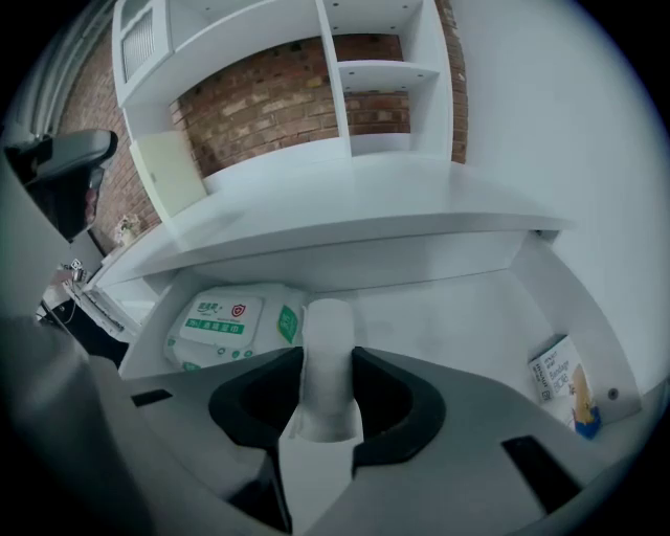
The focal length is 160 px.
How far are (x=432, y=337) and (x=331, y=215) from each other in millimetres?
165

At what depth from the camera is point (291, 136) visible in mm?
521

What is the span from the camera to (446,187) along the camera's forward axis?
0.523 feet

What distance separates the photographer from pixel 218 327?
14.5 cm

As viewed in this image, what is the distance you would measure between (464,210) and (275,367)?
0.182m

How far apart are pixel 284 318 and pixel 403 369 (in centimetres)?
12.9

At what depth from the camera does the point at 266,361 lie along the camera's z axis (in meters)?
0.070

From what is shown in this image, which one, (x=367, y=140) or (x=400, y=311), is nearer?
(x=400, y=311)

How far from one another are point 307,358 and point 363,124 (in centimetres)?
75.4

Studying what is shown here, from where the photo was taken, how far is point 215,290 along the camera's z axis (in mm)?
181

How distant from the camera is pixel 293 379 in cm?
8.1

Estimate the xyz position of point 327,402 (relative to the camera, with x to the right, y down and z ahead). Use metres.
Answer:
(-0.004, 0.083, 0.080)

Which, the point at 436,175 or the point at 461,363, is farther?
the point at 436,175

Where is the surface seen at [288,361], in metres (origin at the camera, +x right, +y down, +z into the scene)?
(-0.025, 0.052, 0.079)

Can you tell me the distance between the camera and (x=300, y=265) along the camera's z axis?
16.9cm

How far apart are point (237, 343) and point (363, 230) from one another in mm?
161

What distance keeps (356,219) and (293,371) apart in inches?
4.52

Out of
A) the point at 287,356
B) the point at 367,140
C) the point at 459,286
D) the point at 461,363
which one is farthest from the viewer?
the point at 367,140

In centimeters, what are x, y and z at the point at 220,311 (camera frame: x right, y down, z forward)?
(-13.2, 5.0, 15.8)

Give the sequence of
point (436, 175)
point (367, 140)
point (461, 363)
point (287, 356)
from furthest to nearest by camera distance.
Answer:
point (367, 140), point (436, 175), point (461, 363), point (287, 356)

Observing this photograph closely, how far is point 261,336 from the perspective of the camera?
0.142 m

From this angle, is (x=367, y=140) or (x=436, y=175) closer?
(x=436, y=175)

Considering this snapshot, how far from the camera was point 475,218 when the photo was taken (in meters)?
0.110
